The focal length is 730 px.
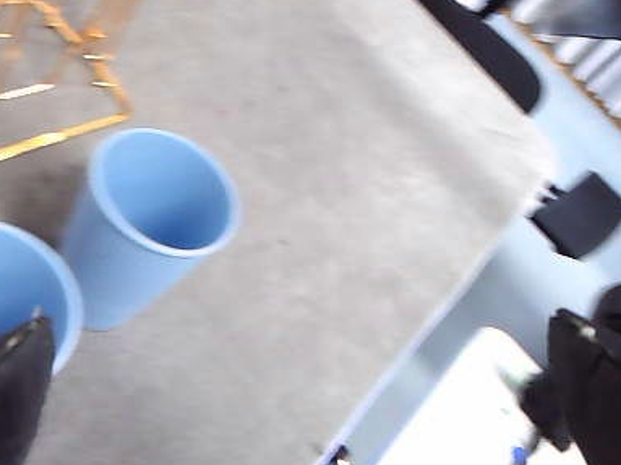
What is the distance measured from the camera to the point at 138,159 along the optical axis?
416 mm

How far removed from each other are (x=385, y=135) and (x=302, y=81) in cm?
10.1

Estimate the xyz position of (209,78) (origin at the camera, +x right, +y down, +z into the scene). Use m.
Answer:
(-0.089, -0.136, 0.643)

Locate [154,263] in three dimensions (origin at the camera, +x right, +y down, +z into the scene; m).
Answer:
(-0.081, 0.016, 0.384)

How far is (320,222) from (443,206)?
0.171m

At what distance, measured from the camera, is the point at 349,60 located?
0.798 meters

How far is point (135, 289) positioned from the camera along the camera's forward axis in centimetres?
40.7

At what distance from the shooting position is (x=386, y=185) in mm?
695

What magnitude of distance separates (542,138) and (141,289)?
690 mm

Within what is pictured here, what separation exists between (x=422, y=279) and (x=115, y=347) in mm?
292

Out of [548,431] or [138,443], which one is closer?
[138,443]

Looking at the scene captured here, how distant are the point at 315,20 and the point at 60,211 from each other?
429 millimetres

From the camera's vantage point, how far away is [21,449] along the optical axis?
0.120 m

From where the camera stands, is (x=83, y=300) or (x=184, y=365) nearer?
(x=83, y=300)

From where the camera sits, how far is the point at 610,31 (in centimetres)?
32.4

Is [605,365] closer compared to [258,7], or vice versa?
[605,365]

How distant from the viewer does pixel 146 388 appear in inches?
17.35

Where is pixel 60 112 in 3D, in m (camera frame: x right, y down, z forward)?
(-0.180, -0.087, 0.526)

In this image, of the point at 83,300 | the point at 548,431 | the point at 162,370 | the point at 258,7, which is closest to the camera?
the point at 83,300

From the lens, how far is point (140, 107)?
57.4 cm

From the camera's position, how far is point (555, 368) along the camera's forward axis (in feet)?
0.440

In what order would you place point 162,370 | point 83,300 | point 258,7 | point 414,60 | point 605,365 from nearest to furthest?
point 605,365 → point 83,300 → point 162,370 → point 258,7 → point 414,60

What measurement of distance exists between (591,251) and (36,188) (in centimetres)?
141.3
